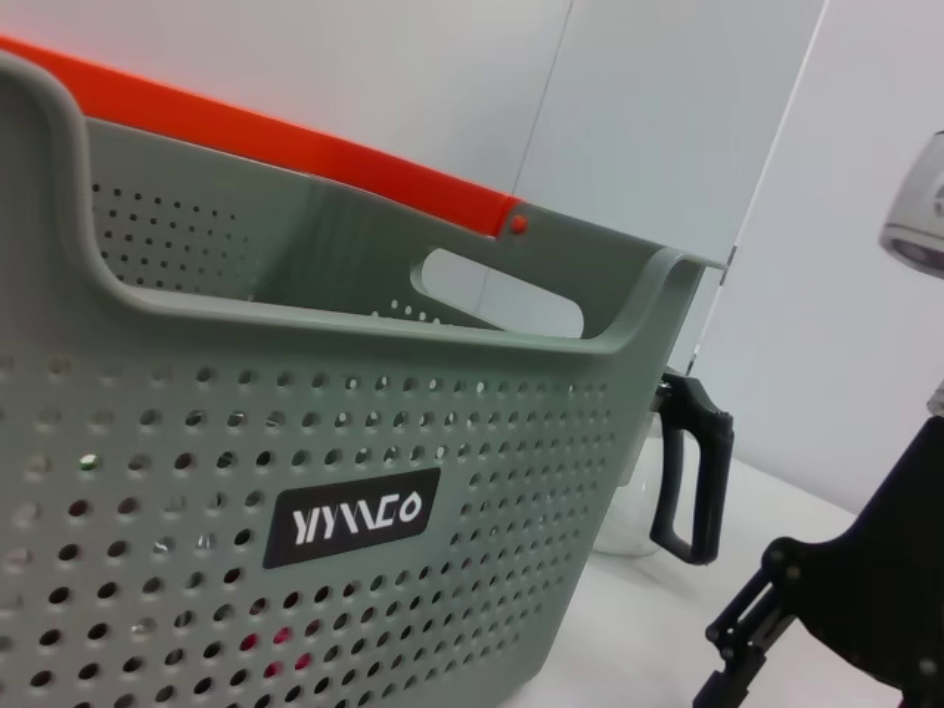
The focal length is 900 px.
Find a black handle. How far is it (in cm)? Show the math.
Location: (686, 409)
Edges: (687, 562), (698, 381)
Size in the image = sqrt((698 - 687)^2 + (562 - 381)^2) = 181 px
Actual size: about 10.8 cm
Distance = focal length * actual size / size in the image = 900 * 10.8 / 181 = 53.7 cm
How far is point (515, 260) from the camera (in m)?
0.442
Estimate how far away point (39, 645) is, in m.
0.190
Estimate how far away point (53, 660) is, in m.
0.194
